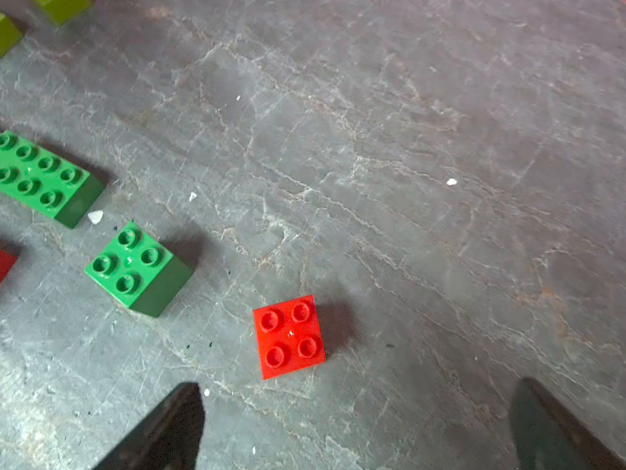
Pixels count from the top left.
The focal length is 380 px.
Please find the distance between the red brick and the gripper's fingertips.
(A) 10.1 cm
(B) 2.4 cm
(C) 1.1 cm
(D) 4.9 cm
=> (A)
